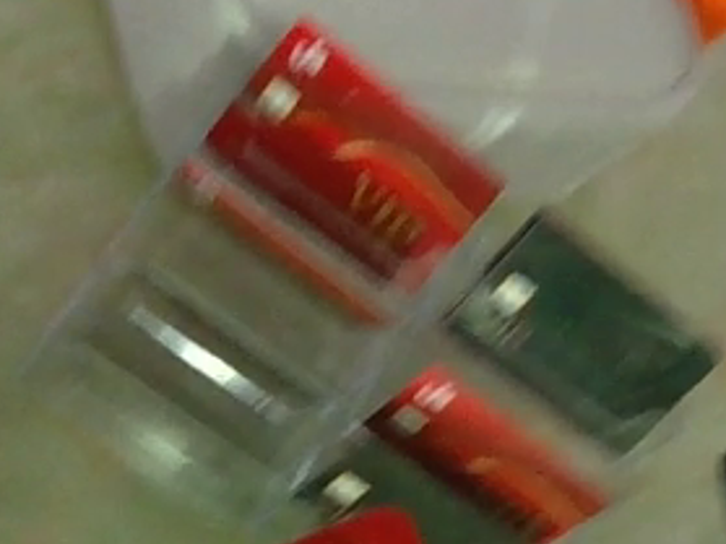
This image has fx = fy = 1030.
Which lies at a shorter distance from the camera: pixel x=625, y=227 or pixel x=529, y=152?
Pixel x=529, y=152

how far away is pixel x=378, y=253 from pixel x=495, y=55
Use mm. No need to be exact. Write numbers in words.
One hundred ten millimetres

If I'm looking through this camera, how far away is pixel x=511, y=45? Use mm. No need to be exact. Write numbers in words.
Four hundred twenty-two millimetres

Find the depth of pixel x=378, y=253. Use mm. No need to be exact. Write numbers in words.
Three hundred fifty-eight millimetres

